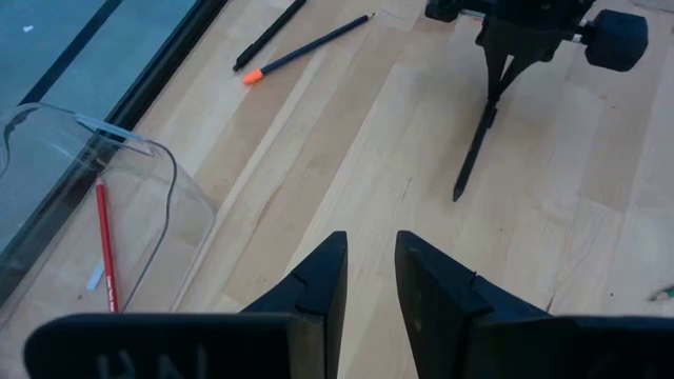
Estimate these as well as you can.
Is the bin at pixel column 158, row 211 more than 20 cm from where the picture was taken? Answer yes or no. yes
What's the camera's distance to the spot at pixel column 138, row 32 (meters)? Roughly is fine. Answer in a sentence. The spot at pixel column 138, row 32 is at a depth of 1.55 m.
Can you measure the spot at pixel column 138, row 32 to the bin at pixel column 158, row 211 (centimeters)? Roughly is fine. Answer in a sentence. The actual distance between the spot at pixel column 138, row 32 and the bin at pixel column 158, row 211 is close to 158 cm.
